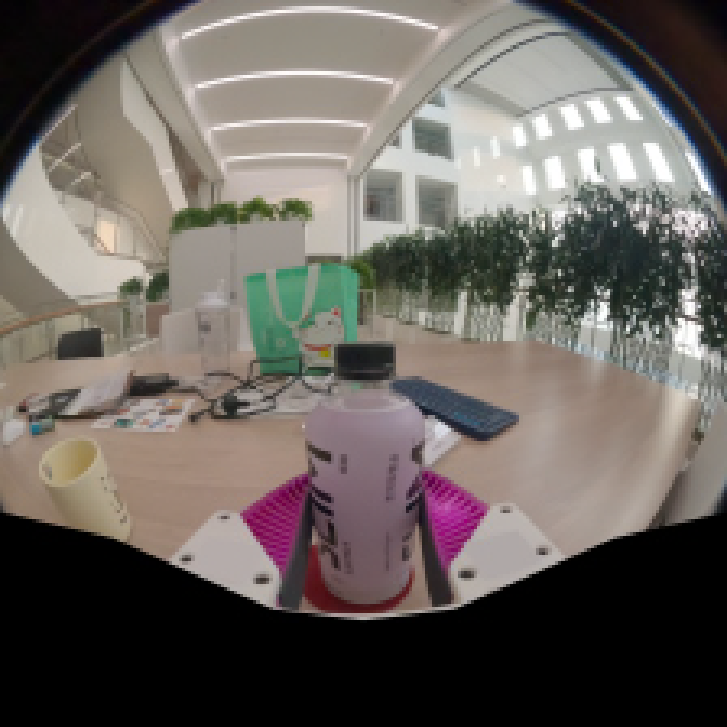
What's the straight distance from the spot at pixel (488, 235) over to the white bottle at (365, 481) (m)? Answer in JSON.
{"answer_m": 3.21}

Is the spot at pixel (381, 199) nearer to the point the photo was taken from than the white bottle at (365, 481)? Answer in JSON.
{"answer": false}

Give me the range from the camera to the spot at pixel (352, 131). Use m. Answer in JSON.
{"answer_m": 5.69}

